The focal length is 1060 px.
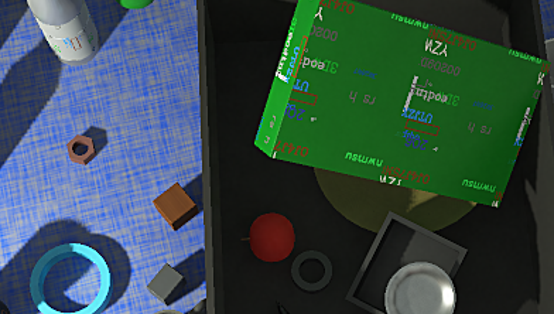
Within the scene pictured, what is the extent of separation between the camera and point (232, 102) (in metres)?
1.383

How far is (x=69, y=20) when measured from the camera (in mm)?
1296

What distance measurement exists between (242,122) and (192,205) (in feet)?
0.459

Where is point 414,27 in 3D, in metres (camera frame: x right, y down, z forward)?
(0.146, -0.137, 1.125)

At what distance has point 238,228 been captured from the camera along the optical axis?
4.354 ft

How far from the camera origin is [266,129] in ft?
3.705

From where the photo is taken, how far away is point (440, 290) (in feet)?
3.967

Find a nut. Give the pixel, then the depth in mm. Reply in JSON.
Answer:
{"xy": [75, 144], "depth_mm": 1362}

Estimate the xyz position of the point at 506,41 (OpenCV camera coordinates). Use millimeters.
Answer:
(301, -151, 1383)

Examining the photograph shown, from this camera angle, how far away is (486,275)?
130.0 centimetres

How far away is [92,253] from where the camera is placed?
4.262ft

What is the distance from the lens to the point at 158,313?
1.216m
